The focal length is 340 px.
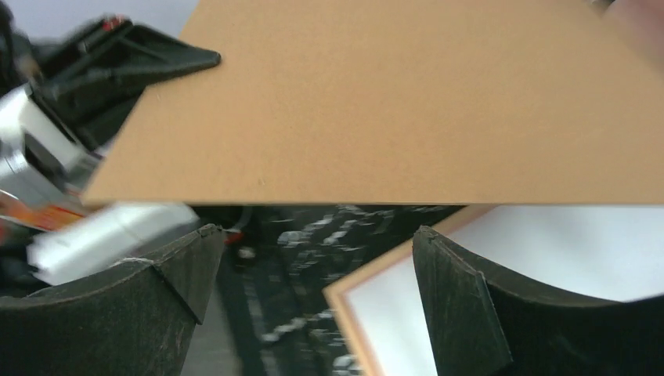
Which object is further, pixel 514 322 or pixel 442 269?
pixel 442 269

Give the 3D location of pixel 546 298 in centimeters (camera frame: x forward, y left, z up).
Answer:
(6.7, -4.3, -2.1)

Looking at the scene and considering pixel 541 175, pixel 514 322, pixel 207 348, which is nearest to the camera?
pixel 514 322

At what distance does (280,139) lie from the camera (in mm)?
223

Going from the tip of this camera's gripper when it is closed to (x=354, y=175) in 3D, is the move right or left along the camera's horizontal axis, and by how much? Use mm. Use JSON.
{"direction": "right", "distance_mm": 21}

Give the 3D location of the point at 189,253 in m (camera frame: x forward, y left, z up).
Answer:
(0.113, 0.048, -0.021)

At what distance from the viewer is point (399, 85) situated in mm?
250

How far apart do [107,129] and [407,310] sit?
0.386m

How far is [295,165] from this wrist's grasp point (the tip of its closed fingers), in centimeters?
7.0

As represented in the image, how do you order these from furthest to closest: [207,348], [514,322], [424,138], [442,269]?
[207,348], [424,138], [442,269], [514,322]

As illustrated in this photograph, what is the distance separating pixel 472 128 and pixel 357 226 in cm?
31.7

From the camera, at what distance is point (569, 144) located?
205 millimetres

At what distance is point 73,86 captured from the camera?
0.769 feet

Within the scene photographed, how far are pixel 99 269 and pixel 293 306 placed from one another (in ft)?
0.896

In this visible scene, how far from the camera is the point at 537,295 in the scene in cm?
6.9

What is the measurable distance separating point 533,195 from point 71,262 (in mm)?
518

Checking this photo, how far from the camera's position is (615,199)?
0.180m

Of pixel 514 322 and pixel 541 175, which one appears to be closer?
pixel 514 322

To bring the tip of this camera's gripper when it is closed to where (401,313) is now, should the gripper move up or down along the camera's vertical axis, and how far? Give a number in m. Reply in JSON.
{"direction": "down", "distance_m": 0.142}

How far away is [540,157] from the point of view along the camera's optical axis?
200 mm

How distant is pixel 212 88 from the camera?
0.260m

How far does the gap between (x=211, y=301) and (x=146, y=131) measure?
15.42 inches

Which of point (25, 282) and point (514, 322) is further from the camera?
point (25, 282)

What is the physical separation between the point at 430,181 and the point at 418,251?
69 mm

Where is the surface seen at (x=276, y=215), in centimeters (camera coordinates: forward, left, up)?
(57.5, 9.4, -4.1)

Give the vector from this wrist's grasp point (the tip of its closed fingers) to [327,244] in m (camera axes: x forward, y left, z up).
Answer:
(0.372, 0.000, -0.064)

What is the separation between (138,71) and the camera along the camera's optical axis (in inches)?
10.07
